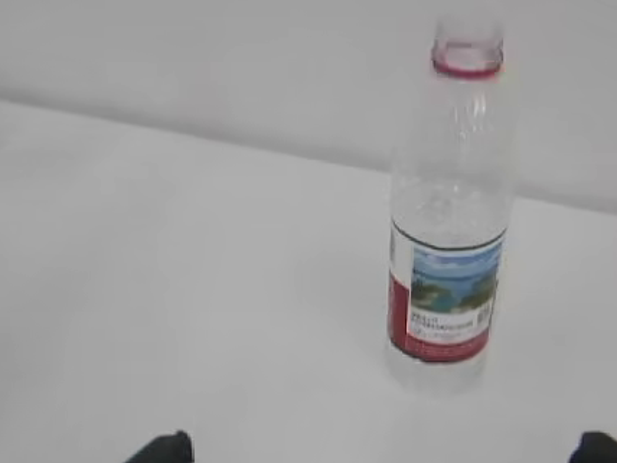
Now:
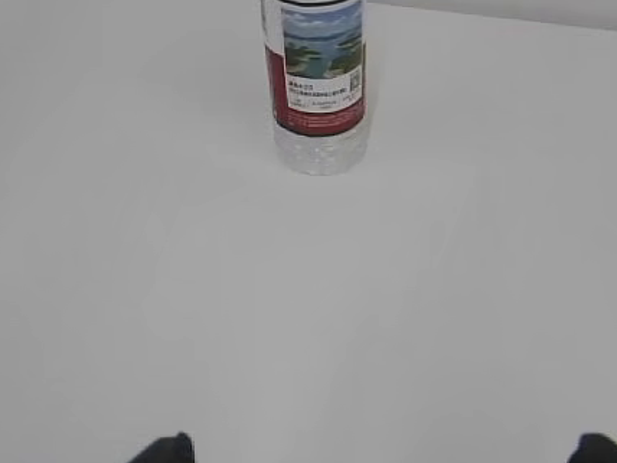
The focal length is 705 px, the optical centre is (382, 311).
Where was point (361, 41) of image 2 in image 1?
[495, 278]
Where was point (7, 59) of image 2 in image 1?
[128, 237]
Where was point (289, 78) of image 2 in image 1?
[412, 309]
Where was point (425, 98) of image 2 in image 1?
[552, 313]
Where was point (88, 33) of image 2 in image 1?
[210, 213]
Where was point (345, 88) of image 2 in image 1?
[471, 322]
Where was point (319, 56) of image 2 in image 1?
[448, 294]
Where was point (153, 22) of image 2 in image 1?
[274, 205]
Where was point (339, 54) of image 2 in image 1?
[470, 293]
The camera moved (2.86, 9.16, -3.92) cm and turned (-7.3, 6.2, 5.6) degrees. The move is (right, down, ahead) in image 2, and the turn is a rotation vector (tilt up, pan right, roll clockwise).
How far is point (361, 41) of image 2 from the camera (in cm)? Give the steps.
Match in image 1: (495, 278)
Lens distortion: small
Without the rotation = (495, 278) rotated by (7.3, -6.2, -5.6) degrees = (411, 181)
Parallax in y = 181 - 41 = 140 px
Pixels from centre = 181 - 311 = -130 px
Depth = (focal length * move down - pixels from centre * move ahead) / parallax = (705 * 9.16 - (-130) * (-3.92)) / 140 = (6457.8 - 509.6) / 140 = 5948.2 / 140 = 42.5 cm
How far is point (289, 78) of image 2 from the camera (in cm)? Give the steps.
Match in image 1: (412, 309)
Lens distortion: small
Without the rotation = (412, 309) rotated by (7.3, -6.2, -5.6) degrees = (331, 219)
Parallax in y = 219 - 78 = 141 px
Pixels from centre = 219 - 311 = -92 px
Depth = (focal length * move down - pixels from centre * move ahead) / parallax = (705 * 9.16 - (-92) * (-3.92)) / 141 = (6457.8 - 360.64) / 141 = 6097.16 / 141 = 43.2 cm
